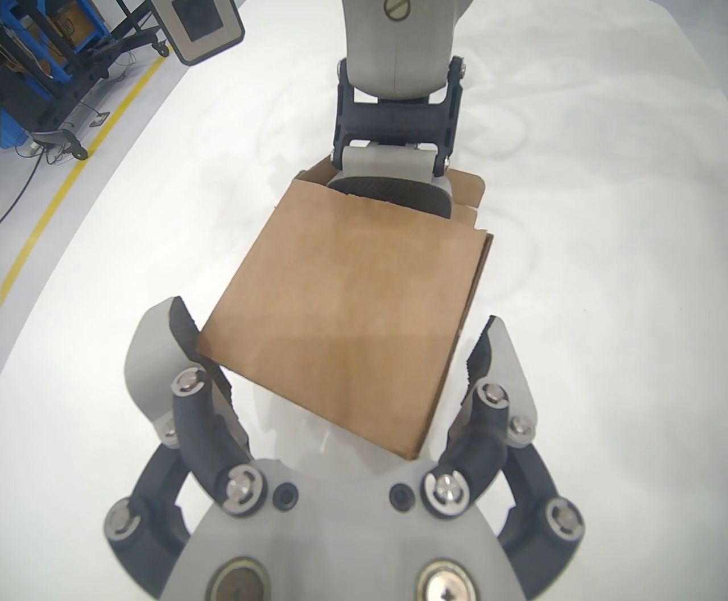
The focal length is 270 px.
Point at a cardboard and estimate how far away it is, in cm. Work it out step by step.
Location: (344, 307)
Edge pixels: (263, 229), (460, 327)
Apparent size = √((460 − 263)² + (327 − 229)²) = 220 px
Real size ≈ 8.7 cm
Depth = focal length × real size ÷ apparent size = 270 × 8.7 ÷ 220 = 10.7 cm
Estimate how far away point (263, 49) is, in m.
0.310
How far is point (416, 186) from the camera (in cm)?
11.2
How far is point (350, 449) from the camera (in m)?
0.145
